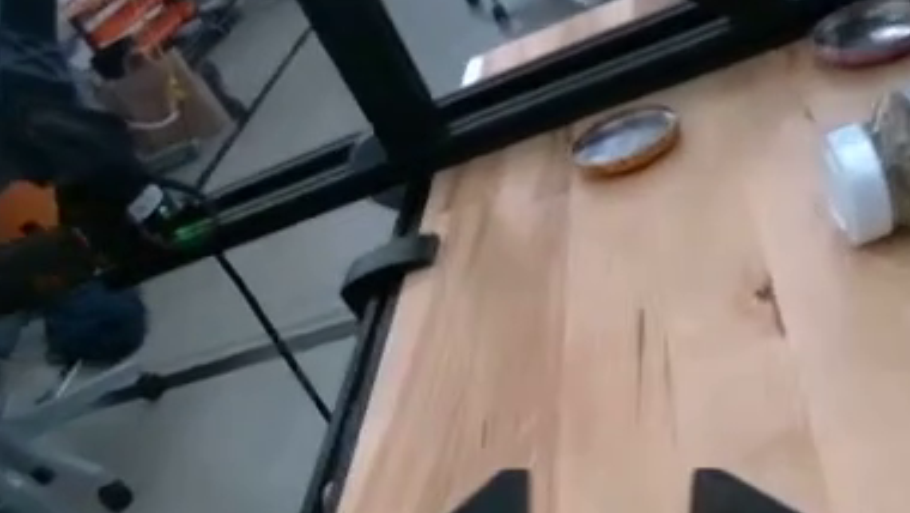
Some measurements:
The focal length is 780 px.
- Tell me if the white cap located at x=858, y=188 would slide into a 2 in opening without touching the sides.
- Yes
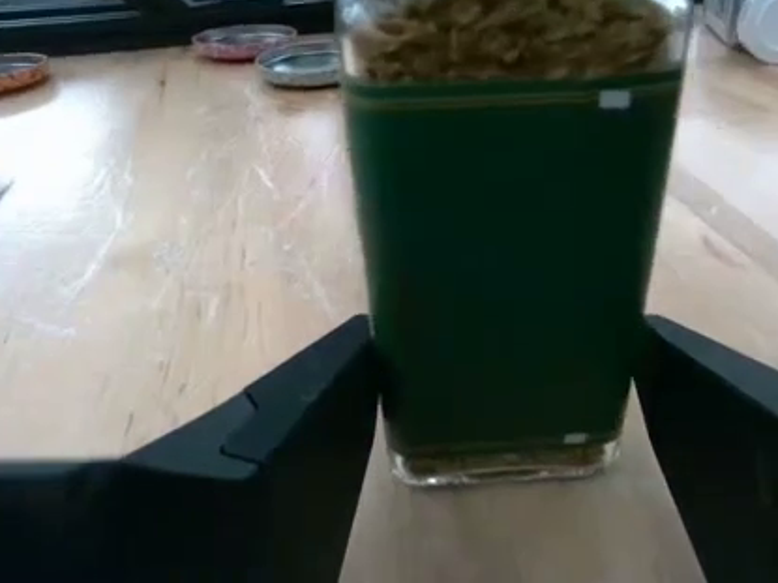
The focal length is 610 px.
- Tell me if the green label would slide into a 1 in opening without touching the sides.
- No
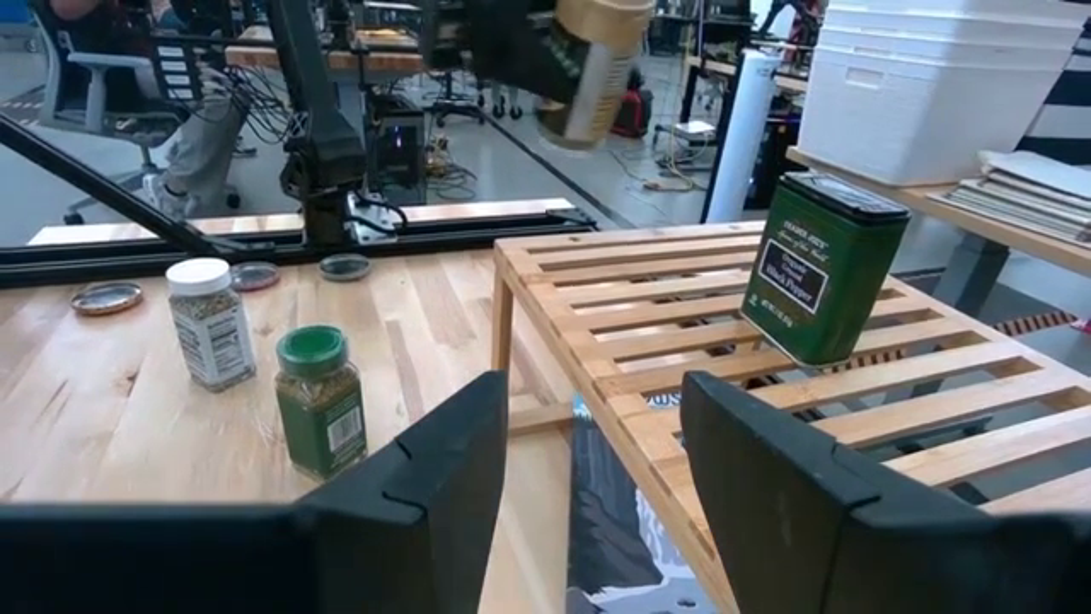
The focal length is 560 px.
- Tell me if the dark green tin located at x=836, y=227 would slide into a 4 in opening without touching the sides.
- Yes
